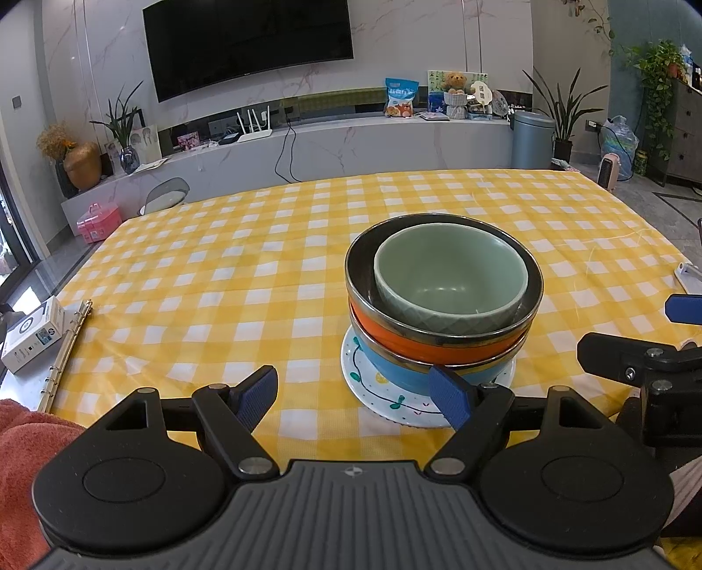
Query: The tabletop at [263, 272] vs the pale green bowl at [452, 280]: how much deeper into the scene is the first? Roughly is fine.
Result: Along the optical axis, the tabletop at [263, 272] is offset behind the pale green bowl at [452, 280] by 0.18 m.
Query: What is the depth value of the orange bowl at [402, 342]? Roughly is fine.
Result: Measured from the camera, the orange bowl at [402, 342] is 0.16 m away.
Query: The white plate at [390, 407] is how far from the camera? Roughly is fine.
Result: From the lens, the white plate at [390, 407] is about 0.24 m away.
Query: Depth estimate for the spot at pixel [457, 101], please. Roughly is fine.
Result: From the lens, the spot at pixel [457, 101] is about 1.56 m away.
Query: What's the distance to the spot at pixel [164, 116] from the camera position? Roughly is fine.
Result: Relative to the camera, the spot at pixel [164, 116] sits at a depth of 1.63 m.
Query: In this picture, how far from the camera is the spot at pixel [350, 62]? Roughly is fine.
Result: The camera sees the spot at pixel [350, 62] at a depth of 1.53 m.
Query: Which is closer: the spot at pixel [71, 270], the spot at pixel [294, 191]?
Result: When the spot at pixel [71, 270] and the spot at pixel [294, 191] are compared by distance to the camera, the closer is the spot at pixel [294, 191].
Query: Tell me how far into the scene the spot at pixel [434, 187] sits, measured from the camera. Roughly is fine.
Result: From where the picture was taken, the spot at pixel [434, 187] is about 0.56 m away.
